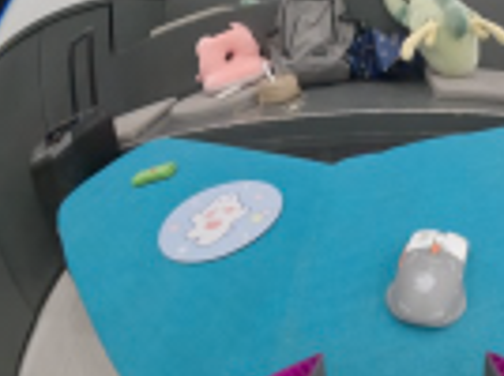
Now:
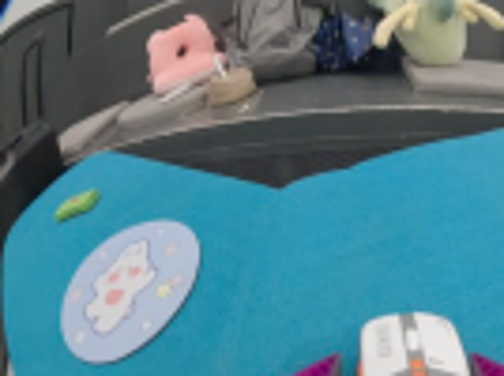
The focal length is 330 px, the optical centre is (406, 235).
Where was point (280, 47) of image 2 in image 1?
[319, 56]
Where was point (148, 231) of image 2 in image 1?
[235, 187]
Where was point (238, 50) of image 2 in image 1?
[283, 58]
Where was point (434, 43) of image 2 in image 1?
[451, 56]
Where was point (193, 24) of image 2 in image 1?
[239, 32]
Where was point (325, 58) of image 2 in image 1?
[358, 67]
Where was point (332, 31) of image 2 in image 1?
[365, 45]
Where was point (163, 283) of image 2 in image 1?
[256, 214]
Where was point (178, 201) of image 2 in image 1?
[255, 170]
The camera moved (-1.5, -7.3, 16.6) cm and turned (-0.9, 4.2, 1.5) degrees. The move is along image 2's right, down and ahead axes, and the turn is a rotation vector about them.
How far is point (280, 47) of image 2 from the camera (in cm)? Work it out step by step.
Same point in image 1: (319, 56)
Lens distortion: too large to triangulate
Estimated depth ≈ 85.0 cm
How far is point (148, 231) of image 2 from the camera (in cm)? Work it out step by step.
Same point in image 1: (235, 187)
Lens distortion: too large to triangulate
Estimated depth ≈ 29.6 cm
